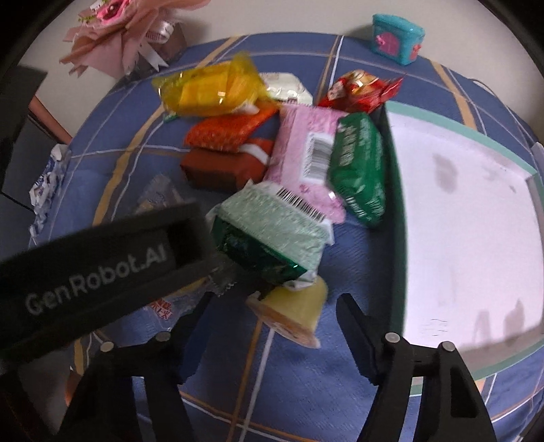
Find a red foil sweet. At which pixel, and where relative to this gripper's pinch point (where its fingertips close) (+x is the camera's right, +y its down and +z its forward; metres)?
(360, 90), offset (0.070, -0.161, 0.002)

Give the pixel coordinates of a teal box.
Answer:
(396, 37)

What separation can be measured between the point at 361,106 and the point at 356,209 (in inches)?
3.72

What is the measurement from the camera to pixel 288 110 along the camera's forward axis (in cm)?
15.0

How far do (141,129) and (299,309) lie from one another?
30.4 centimetres

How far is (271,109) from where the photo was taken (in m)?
0.164

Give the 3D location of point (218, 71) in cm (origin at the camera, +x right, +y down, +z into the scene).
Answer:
(-4.7, -13.7, 12.5)

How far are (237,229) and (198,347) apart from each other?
0.194 feet

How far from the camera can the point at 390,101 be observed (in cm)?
13.7

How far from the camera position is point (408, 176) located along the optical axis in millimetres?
145

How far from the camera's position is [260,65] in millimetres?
224

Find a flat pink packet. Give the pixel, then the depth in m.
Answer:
(306, 153), 0.130 m

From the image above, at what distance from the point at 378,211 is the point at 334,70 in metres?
0.217

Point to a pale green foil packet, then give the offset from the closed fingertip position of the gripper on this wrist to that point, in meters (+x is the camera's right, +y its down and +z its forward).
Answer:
(272, 235), offset (-0.003, -0.039, -0.026)

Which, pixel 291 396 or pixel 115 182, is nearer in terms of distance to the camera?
pixel 291 396

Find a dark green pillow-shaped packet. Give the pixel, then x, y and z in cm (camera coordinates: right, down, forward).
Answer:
(359, 170), at (4.9, -4.0, 11.0)

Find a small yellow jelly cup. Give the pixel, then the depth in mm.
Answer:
(294,311), 103 mm

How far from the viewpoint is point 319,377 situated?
115 mm

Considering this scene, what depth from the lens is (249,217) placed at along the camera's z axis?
107mm

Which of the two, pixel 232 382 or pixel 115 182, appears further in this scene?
pixel 115 182

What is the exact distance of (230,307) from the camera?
0.138m

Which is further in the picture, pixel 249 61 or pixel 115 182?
pixel 115 182

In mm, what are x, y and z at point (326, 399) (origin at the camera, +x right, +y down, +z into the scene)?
(35, 109, 109)
